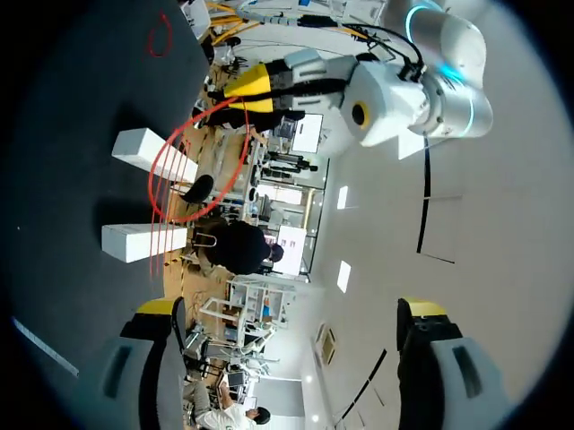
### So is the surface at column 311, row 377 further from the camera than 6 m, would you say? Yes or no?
No.

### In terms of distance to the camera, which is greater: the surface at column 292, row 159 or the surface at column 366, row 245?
The farther one is the surface at column 292, row 159.

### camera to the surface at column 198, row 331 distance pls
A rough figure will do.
Approximately 2.2 m.

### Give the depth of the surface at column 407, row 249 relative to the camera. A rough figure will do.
It's roughly 1.9 m from the lens.

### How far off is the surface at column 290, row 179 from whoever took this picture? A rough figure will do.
5.4 m from the camera.

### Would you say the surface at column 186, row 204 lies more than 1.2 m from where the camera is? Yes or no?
Yes.

